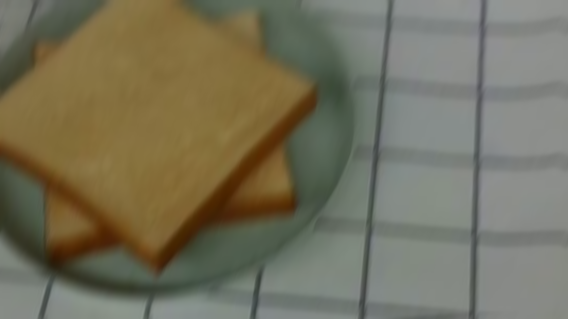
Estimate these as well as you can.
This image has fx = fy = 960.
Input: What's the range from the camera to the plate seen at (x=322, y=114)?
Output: 47.1 centimetres
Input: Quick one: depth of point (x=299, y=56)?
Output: 48.9 centimetres
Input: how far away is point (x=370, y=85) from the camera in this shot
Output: 48.6 centimetres
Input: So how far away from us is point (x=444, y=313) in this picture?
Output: 42.0 centimetres
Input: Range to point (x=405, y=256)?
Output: 43.5 centimetres
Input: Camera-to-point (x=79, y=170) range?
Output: 42.6 centimetres
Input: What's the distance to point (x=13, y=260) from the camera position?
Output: 44.7 centimetres
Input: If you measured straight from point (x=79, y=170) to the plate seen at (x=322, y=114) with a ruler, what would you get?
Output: 12.2 centimetres
